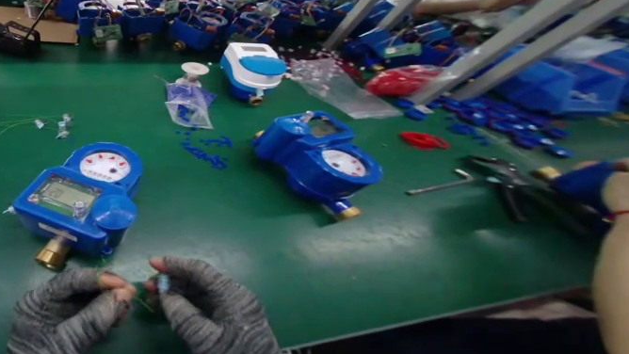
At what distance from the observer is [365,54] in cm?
101.1

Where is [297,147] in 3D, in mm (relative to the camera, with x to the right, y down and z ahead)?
(-14, -49, 447)

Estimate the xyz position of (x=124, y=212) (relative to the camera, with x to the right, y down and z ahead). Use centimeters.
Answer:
(-14.4, 5.0, 23.1)

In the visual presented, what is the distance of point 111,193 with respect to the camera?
0.812 ft

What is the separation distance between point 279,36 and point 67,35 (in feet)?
2.149

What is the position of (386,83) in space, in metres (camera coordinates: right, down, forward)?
(0.165, -0.295, 0.858)

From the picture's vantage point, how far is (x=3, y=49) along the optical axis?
37.6 centimetres

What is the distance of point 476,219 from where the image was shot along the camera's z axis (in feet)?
2.292

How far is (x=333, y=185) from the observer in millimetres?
474

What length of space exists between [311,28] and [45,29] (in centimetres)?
82.2

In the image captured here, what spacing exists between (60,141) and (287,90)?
0.540m

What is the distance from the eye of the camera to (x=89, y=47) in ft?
1.751

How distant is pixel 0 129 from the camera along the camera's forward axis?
0.986ft

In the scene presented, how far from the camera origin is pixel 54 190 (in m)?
0.223

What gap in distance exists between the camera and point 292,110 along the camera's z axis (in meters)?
0.680
